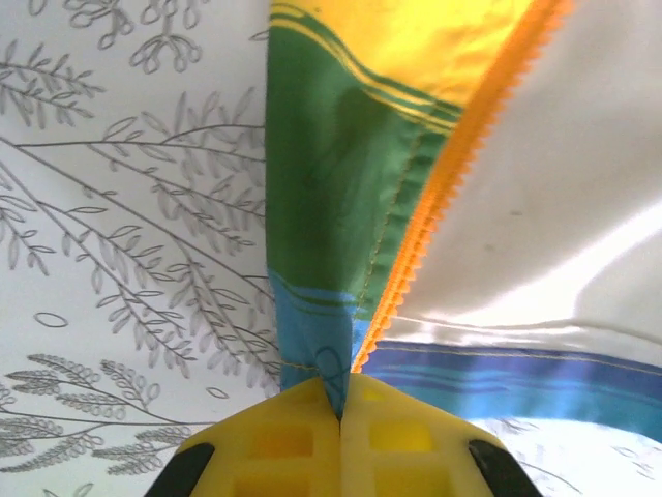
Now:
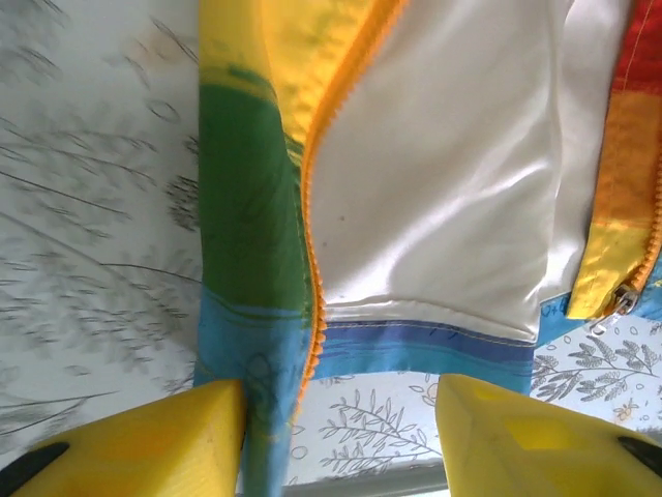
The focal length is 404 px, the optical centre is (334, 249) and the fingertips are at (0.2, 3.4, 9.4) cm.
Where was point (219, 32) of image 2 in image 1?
out of view
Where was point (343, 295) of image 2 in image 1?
[509, 315]
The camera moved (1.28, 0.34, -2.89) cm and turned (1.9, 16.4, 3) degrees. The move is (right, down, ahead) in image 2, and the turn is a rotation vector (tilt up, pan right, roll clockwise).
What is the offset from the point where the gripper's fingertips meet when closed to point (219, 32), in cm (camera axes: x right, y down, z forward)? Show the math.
Same point in image 1: out of view, so can't triangulate
Depth ≈ 10.8 cm
Right of the camera = (x - centre x) * depth / focal length = (219 - 334) * 10.8 / 404 = -3.1 cm
Down from the camera = (y - centre y) * depth / focal length = (32 - 249) * 10.8 / 404 = -5.8 cm
Offset = (right, down, depth) - fingertips = (-3.1, -5.8, 10.8) - (0.2, 3.4, 9.4) = (-3.3, -9.2, 1.4) cm
Is that point where the fingertips would close? no
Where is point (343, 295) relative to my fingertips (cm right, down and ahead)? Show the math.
Same point in image 1: (509, 315)
Lens distortion: small
Corrected for the turn = (509, 315) rotated by (-1.9, -16.4, -3) degrees = (388, 318)
Parallax in x = 388 - 343 = 45 px
Pixels from centre = 388 - 334 = 54 px
Depth = (focal length * move right - pixels from centre * move ahead) / parallax = (404 * 1.28 - 54 * (-2.89)) / 45 = (517.12 - (-156.06)) / 45 = 673.18 / 45 = 15.0 cm
Right of the camera = (x - centre x) * depth / focal length = (343 - 334) * 15.0 / 404 = 0.3 cm
Down from the camera = (y - centre y) * depth / focal length = (295 - 249) * 15.0 / 404 = 1.7 cm
Offset = (right, down, depth) - fingertips = (0.3, 1.7, 15.0) - (0.2, 3.4, 9.4) = (0.1, -1.7, 5.6) cm
Is that point where the fingertips would close? no
